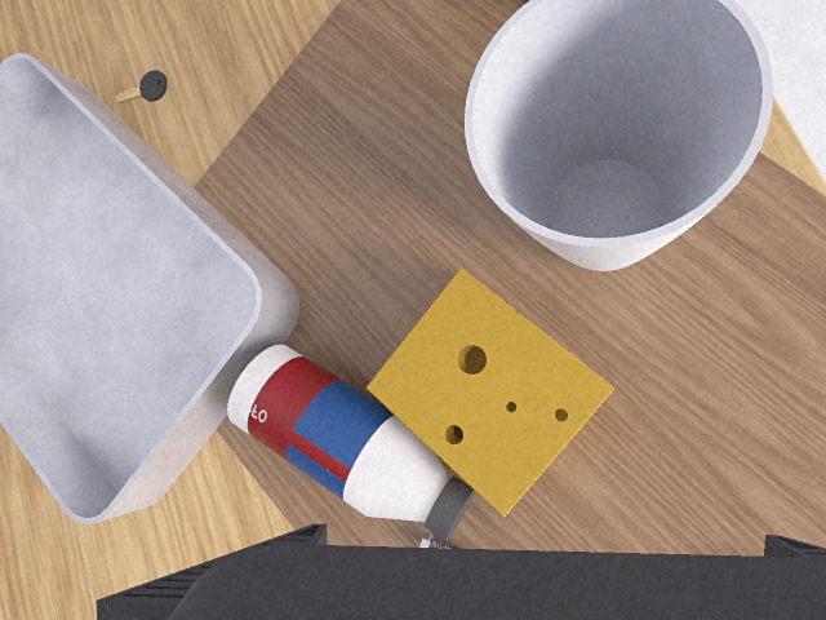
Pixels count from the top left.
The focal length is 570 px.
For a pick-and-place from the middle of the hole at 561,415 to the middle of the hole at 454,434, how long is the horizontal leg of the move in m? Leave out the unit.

0.051

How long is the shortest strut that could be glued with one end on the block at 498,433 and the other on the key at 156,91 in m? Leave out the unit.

0.278

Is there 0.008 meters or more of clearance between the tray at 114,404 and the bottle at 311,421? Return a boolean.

true

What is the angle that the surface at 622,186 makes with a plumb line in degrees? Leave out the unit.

90

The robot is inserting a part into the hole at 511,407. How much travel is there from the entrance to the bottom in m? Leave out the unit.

0.007

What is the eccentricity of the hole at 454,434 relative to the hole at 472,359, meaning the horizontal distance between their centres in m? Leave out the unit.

0.037

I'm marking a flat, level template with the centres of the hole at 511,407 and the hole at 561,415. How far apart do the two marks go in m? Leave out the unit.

0.023

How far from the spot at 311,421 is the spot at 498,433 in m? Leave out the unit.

0.098

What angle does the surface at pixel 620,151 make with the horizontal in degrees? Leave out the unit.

83

